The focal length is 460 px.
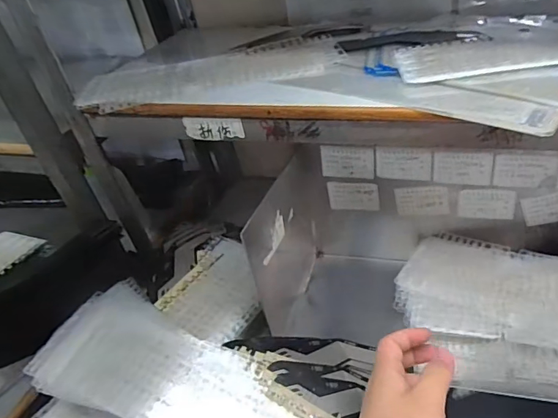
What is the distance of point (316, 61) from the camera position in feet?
1.532

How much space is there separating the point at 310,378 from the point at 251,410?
60 mm

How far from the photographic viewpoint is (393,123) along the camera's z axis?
0.373 metres

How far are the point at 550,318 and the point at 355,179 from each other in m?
0.247

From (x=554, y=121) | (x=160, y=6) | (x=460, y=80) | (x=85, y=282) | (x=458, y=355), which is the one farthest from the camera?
(x=160, y=6)

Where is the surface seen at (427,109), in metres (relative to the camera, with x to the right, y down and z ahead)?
(0.118, -0.079, 0.352)

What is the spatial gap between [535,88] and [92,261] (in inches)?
19.76

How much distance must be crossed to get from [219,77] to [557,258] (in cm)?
39.6

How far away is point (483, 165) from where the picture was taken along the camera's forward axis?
0.460m

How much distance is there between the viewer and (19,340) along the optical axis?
514mm

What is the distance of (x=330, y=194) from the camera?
55.0cm

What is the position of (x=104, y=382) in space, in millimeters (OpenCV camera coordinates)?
(-142, 144, 401)

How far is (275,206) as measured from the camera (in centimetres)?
46.2

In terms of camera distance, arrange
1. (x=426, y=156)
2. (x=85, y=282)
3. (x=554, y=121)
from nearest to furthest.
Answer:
(x=554, y=121) < (x=426, y=156) < (x=85, y=282)

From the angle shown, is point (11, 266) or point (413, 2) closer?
point (11, 266)

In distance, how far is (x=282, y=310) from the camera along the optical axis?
0.493 meters

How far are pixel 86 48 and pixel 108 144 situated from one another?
0.157 meters

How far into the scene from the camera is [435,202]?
1.669ft

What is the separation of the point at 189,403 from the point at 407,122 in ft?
0.967

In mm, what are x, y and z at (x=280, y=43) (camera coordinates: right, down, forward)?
(4, -184, 517)

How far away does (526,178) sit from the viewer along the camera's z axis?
0.455m

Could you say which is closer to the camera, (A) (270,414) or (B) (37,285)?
(A) (270,414)

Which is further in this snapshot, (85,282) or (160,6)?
(160,6)
